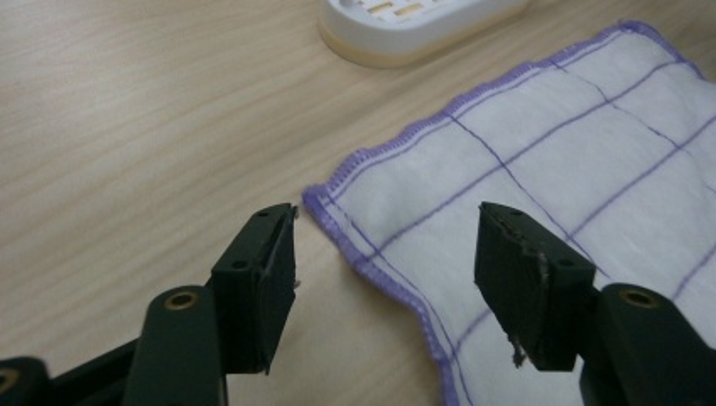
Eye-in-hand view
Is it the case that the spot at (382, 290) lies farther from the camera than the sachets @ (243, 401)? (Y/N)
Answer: sachets not visible
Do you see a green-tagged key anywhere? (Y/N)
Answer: N
